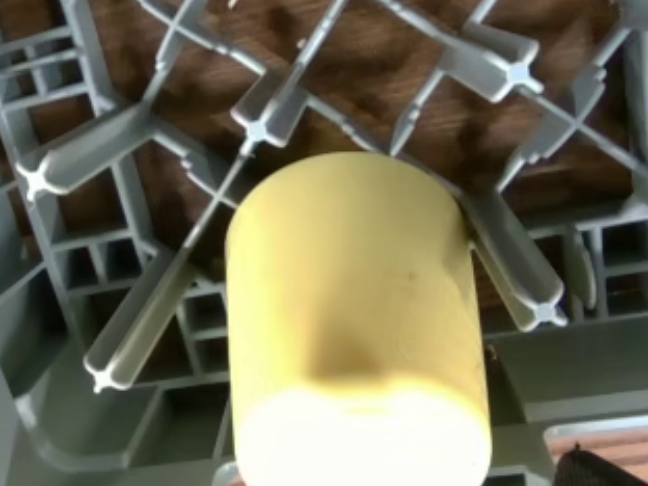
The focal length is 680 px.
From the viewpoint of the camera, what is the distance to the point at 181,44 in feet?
0.68

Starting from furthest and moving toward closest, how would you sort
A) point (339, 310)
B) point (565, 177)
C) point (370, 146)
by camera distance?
point (565, 177), point (370, 146), point (339, 310)

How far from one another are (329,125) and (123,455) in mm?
131

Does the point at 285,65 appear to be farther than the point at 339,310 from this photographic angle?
Yes

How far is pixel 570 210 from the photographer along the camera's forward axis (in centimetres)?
23.8

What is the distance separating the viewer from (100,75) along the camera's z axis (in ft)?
0.72

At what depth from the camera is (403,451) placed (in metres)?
0.15

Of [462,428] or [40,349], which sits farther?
[40,349]

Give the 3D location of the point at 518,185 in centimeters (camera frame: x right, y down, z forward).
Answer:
(6.5, -1.9, 23.8)

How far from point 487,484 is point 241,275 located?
0.09m

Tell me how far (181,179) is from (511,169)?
0.11 metres

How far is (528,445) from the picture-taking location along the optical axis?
19.7cm

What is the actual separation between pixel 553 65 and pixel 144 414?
0.596ft

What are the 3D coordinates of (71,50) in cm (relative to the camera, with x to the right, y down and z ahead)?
(-8.2, -6.3, 21.0)

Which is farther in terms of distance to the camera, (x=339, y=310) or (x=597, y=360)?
(x=597, y=360)

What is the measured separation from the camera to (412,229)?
6.74 inches

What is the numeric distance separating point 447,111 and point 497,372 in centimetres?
9.0

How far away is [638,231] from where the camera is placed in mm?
236

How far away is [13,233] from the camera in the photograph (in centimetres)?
23.5

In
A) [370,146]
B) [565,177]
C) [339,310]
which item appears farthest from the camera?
[565,177]

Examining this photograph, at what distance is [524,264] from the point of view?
0.17 meters

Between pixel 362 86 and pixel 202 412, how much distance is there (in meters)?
0.13

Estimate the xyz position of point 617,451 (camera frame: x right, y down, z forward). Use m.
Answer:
(0.113, 0.081, 0.279)
